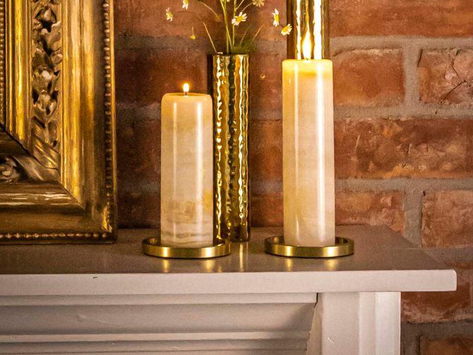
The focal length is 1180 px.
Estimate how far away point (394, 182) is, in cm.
132.5
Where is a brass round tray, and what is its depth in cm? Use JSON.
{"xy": [309, 250], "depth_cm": 116.5}
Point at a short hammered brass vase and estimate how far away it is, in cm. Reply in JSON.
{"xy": [231, 146], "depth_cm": 121.9}
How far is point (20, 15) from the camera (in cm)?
125.4
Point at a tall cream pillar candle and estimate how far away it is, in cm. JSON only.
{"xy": [308, 153], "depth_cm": 117.1}
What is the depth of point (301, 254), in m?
1.165
